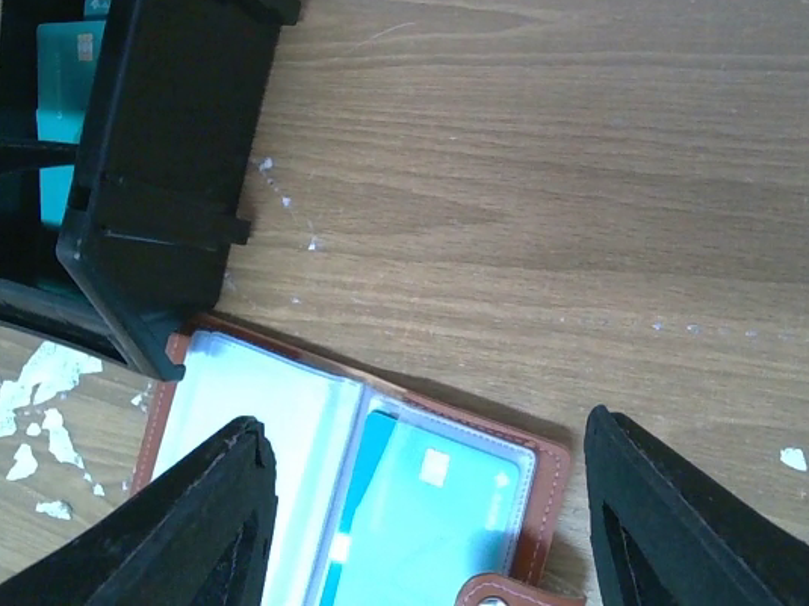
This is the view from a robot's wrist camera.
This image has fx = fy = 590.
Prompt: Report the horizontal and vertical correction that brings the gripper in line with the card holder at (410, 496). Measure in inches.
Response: left by 0.2 inches, down by 3.4 inches

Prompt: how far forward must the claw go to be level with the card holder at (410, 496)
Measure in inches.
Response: about 2.6 inches

